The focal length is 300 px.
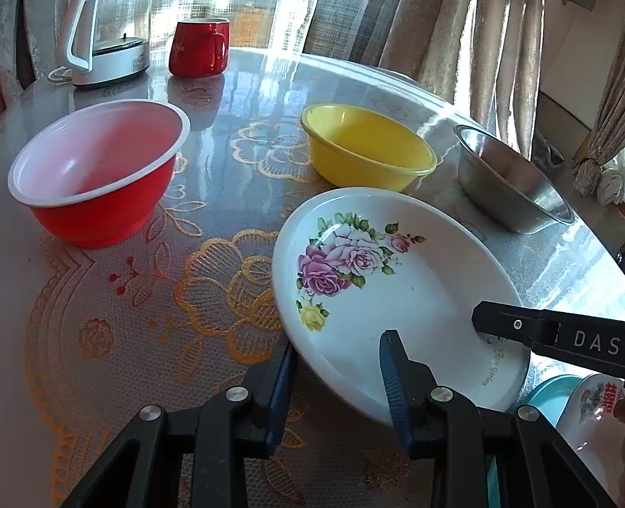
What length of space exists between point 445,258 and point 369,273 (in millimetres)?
60

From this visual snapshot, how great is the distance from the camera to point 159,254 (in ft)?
0.479

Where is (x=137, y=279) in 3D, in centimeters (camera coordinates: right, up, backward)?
(-9.1, -1.3, -13.3)

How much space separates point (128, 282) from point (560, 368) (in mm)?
295

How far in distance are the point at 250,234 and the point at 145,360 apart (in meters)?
0.093

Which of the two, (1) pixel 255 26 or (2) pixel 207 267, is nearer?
(2) pixel 207 267

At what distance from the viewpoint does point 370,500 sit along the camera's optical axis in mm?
88

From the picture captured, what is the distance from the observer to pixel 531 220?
0.753ft

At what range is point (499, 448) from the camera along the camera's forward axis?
54mm

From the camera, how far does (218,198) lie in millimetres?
186

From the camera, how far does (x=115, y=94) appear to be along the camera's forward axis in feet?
0.898

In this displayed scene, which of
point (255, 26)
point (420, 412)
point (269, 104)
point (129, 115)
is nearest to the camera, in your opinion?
point (420, 412)

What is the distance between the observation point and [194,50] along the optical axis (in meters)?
0.296

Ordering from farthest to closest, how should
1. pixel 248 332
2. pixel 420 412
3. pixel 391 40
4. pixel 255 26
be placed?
pixel 391 40, pixel 255 26, pixel 248 332, pixel 420 412

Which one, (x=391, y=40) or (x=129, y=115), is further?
(x=391, y=40)

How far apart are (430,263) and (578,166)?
2105mm

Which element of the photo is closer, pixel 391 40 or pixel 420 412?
pixel 420 412

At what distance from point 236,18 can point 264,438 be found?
96.8 centimetres

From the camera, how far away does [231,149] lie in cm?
22.9

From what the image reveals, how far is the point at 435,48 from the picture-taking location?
2.431 feet

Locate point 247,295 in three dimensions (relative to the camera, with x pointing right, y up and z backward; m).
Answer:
(-0.033, -0.021, -0.144)

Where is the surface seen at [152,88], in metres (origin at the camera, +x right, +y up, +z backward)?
(-0.210, 0.211, -0.294)

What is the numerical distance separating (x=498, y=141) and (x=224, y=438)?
39.2 cm
